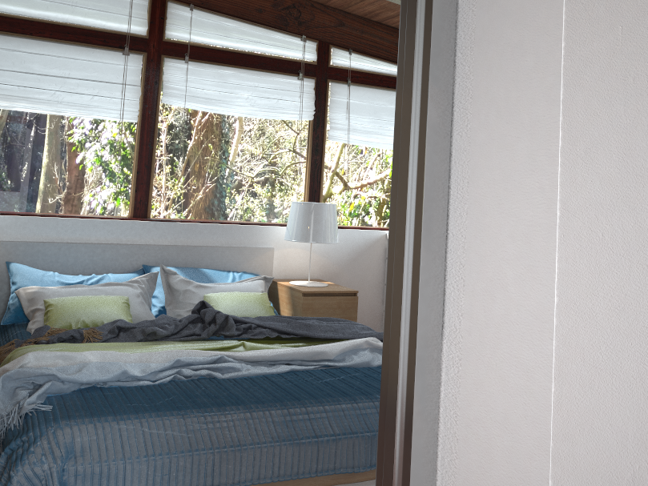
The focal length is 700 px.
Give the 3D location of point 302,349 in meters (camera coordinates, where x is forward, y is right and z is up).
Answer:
(3.56, -0.11, -0.51)

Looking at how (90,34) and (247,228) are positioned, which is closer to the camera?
(90,34)

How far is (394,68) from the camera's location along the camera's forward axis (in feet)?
19.1

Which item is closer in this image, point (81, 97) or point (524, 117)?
point (524, 117)

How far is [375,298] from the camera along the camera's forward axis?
19.0ft

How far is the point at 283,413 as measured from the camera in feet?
9.64

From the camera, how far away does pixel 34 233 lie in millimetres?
4582

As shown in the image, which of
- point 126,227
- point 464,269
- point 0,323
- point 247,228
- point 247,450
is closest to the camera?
point 464,269

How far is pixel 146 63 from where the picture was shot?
4.91 meters

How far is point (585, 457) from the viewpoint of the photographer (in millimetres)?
872

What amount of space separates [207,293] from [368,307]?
169 centimetres

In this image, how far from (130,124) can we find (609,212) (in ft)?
14.8

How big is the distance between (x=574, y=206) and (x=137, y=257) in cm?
429

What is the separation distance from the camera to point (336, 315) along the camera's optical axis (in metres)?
4.91

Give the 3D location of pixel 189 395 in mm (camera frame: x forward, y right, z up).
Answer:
(3013, -553, -617)

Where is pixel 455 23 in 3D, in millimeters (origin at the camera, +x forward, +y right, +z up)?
(1081, 211, 350)

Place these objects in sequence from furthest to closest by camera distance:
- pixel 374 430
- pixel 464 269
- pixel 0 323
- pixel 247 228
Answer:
pixel 247 228 → pixel 0 323 → pixel 374 430 → pixel 464 269

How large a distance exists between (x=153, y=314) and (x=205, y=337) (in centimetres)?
99

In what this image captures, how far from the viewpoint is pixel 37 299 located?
414 cm

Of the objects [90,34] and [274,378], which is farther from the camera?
[90,34]

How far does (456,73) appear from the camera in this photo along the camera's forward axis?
1086 mm

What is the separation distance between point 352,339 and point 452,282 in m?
2.79

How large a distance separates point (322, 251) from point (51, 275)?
6.62ft
